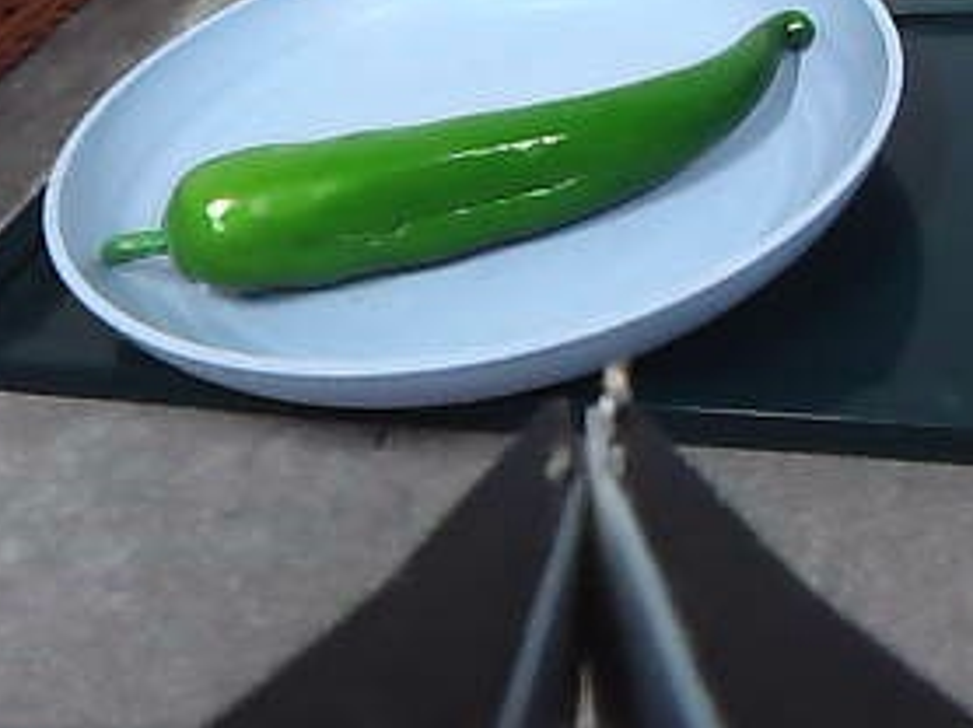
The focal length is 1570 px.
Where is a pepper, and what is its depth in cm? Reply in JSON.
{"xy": [274, 215], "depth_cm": 33.9}
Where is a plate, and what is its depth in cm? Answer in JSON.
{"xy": [470, 19], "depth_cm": 44.0}
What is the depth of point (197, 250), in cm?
34.0
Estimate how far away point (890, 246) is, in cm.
33.8
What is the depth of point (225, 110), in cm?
41.2
